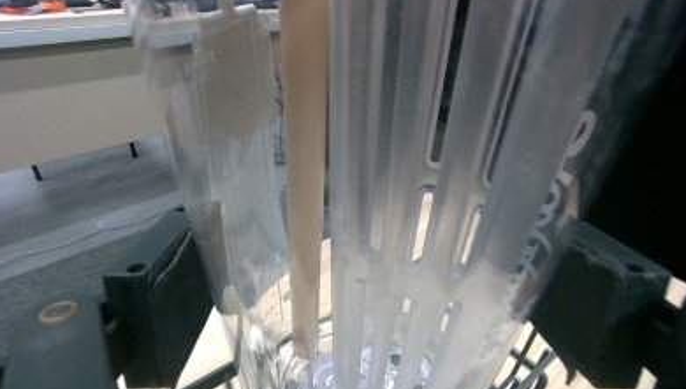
what's the real distance point (x=115, y=110) to point (x=157, y=155)
Give it in feet.
~2 ft.
Can you tell me which is farther away, point (x=157, y=155) or point (x=115, y=110)?
Point (x=157, y=155).
From this vantage point, how far off is point (x=115, y=231)? Give it in feet.
~5 ft.
Now determine: point (x=106, y=169) or point (x=94, y=27), which is farther from the camera?
Point (x=106, y=169).
Range to point (x=57, y=4)? Give it in feet.
~4 ft.
Tell me the distance from the viewpoint to point (x=53, y=94). Give it in feet.
~4 ft.
Distance of point (x=94, y=27) relative to point (x=106, y=169)? Give it in feet.
~3 ft.
